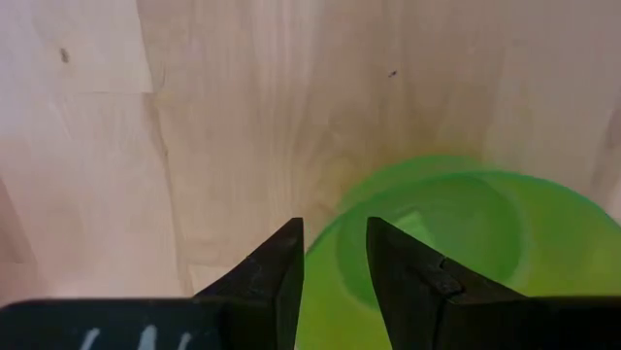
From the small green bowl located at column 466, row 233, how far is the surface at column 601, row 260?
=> 5.2 centimeters
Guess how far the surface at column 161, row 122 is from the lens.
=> 13.5 centimeters
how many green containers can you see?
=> just one
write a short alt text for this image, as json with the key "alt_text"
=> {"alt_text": "black gripper fingers over a bright green round container on a light wooden surface"}
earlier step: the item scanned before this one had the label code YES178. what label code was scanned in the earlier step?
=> YES178
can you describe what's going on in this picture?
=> a dark two-fingered gripper reaches in from the bottom of the view, over a bright green, round, hollow container that looks like a cup or bowl. the container is on a pale wooden surface with visible grain and a few dark specks or knots. the rest of the surface in view looks empty.
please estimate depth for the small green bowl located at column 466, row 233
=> 13.6 centimeters
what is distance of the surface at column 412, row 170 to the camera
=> 12.9 centimeters
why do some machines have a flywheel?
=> it stores spinning energy so the machine's speed stays smoother.
